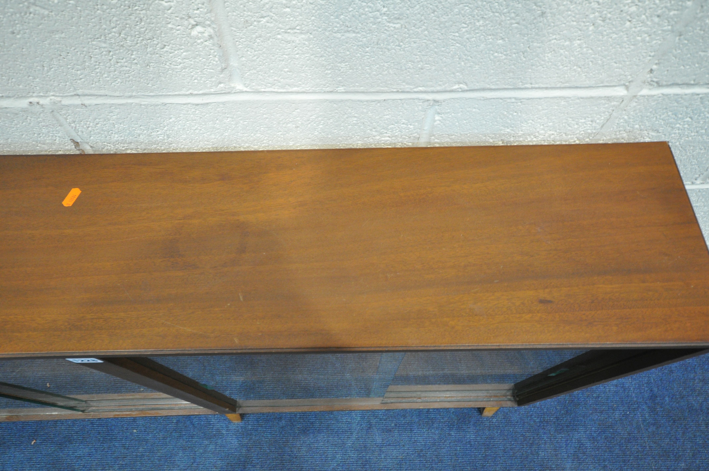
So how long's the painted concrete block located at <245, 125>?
43.5 centimeters
